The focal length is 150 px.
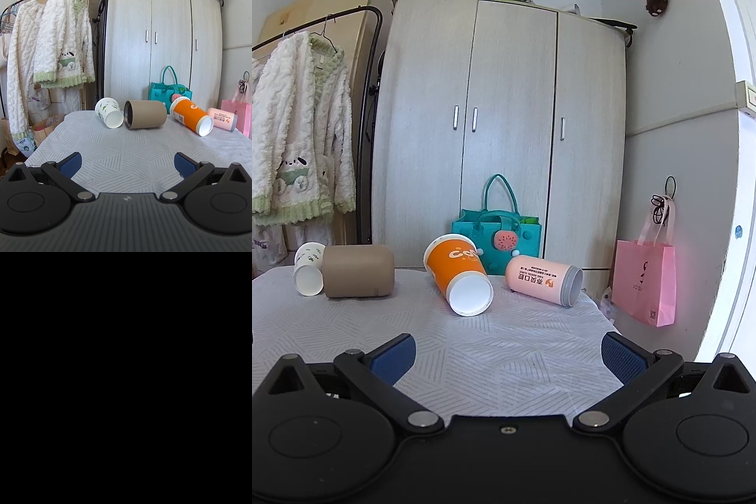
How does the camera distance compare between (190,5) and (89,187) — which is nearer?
(89,187)

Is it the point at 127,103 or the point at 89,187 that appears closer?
the point at 89,187

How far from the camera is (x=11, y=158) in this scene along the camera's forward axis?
1.037 m

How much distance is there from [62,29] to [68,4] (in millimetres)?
181

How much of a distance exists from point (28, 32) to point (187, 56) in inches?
45.52

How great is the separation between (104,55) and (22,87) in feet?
1.986

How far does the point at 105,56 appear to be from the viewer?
3.130ft

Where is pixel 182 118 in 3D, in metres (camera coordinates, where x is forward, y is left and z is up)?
(0.411, -0.168, 0.022)

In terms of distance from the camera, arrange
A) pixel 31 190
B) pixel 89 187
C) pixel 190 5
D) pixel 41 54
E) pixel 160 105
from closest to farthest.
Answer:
pixel 31 190
pixel 89 187
pixel 160 105
pixel 41 54
pixel 190 5

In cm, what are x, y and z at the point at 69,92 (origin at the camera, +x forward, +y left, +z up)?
(100.1, 42.0, 24.9)

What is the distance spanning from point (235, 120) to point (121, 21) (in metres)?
0.969

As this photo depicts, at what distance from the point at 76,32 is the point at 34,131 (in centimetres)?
72.6

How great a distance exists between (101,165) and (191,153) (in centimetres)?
18.6

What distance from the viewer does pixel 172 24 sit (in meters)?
0.876

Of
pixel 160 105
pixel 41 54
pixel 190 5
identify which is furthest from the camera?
pixel 190 5

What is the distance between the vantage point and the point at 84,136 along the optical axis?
332mm

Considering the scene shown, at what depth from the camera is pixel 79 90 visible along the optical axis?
105.3 centimetres

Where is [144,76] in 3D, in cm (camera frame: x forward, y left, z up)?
(103.1, -14.0, 36.7)

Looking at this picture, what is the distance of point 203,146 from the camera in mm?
307

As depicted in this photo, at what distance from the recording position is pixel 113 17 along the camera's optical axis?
2.740 feet

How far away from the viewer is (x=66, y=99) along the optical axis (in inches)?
39.67

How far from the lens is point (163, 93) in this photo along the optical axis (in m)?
0.892

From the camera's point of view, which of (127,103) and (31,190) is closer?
(31,190)
